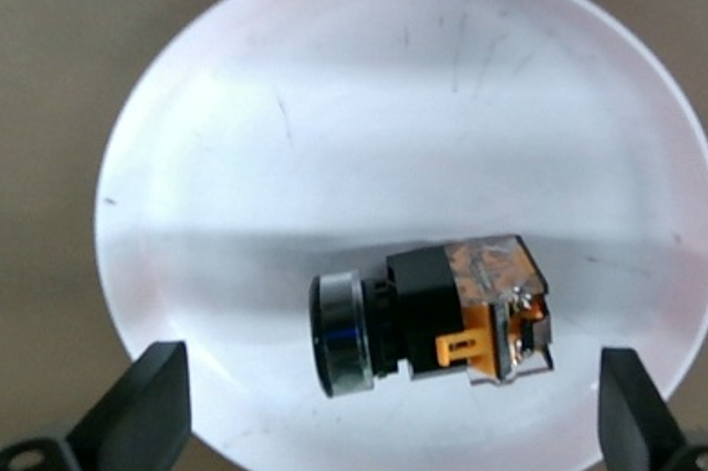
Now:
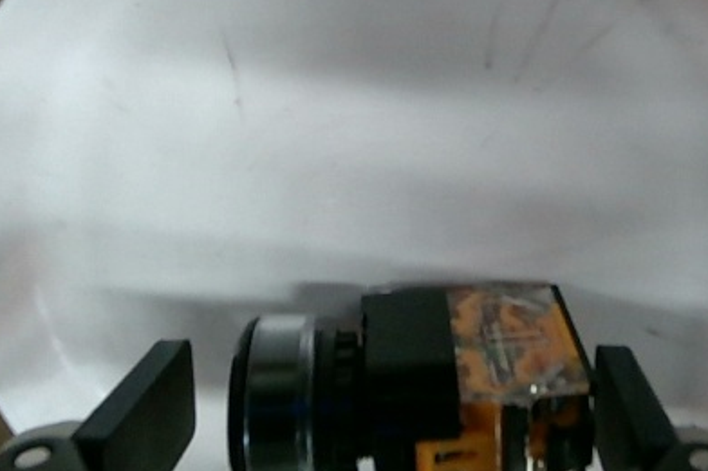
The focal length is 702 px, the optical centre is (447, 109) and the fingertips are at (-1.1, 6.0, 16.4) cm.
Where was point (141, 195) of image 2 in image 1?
[225, 207]
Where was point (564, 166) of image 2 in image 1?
[513, 151]
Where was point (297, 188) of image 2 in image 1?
[334, 188]
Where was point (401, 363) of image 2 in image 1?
[420, 289]
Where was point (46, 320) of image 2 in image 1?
[164, 302]
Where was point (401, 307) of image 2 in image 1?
[414, 260]
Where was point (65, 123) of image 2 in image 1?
[170, 165]
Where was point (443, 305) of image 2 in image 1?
[443, 255]
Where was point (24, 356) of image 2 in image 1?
[151, 331]
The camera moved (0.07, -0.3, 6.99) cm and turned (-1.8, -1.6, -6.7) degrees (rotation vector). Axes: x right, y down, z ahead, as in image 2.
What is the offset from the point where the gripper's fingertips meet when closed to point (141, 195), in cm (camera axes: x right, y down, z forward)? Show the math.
Match in image 1: (225, 207)
Lens distortion: small
Corrected for the turn = (225, 207) rotated by (1.8, 1.6, 6.7) degrees = (239, 159)
Disparity in x = 239 - 141 = 98 px
Pixels from centre = 239 - 447 = -208 px
Depth = (focal length × move right - pixels from centre × move ahead) / disparity = (702 × 0.07 - (-208) × 6.99) / 98 = (49.14 - (-1453.92)) / 98 = 1503.06 / 98 = 15.3 cm
Right of the camera = (x - centre x) × depth / focal length = (141 - 447) × 15.3 / 702 = -6.7 cm
Down from the camera = (y - centre y) × depth / focal length = (195 - 109) × 15.3 / 702 = 1.9 cm
From the fingertips = (right, down, depth) - fingertips = (-6.7, 1.9, 15.3) - (-1.1, 6.0, 16.4) = (-5.6, -4.1, -1.1) cm
Is that point where the fingertips would close? no
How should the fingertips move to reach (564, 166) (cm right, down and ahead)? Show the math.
Match in image 1: (513, 151)
Lens distortion: small
Corrected for the turn = (513, 151) rotated by (1.8, 1.6, 6.7) degrees = (529, 138)
Disparity in x = 529 - 564 = -35 px
Pixels from centre = 529 - 447 = 82 px
Depth = (focal length × move right - pixels from centre × move ahead) / disparity = (702 × 0.07 - 82 × 6.99) / (-35) = (49.14 - 573.18) / (-35) = -524.04 / (-35) = 15.0 cm
Right of the camera = (x - centre x) × depth / focal length = (564 - 447) × 15.0 / 702 = 2.5 cm
Down from the camera = (y - centre y) × depth / focal length = (166 - 109) × 15.0 / 702 = 1.2 cm
From the fingertips = (right, down, depth) - fingertips = (2.5, 1.2, 15.0) - (-1.1, 6.0, 16.4) = (3.6, -4.8, -1.4) cm
Is that point where the fingertips would close? no
